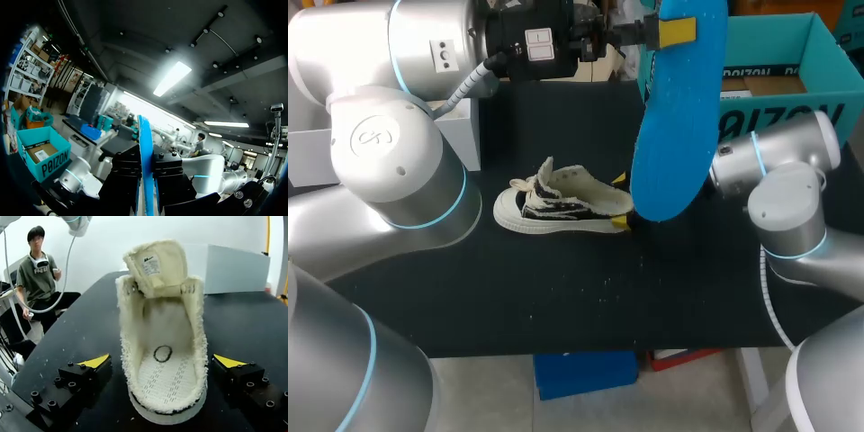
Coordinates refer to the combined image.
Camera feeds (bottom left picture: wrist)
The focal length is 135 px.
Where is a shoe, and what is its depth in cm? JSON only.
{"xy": [162, 344], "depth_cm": 17.7}
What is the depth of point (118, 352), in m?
0.176
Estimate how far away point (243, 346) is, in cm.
17.9
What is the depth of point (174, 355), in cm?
15.7
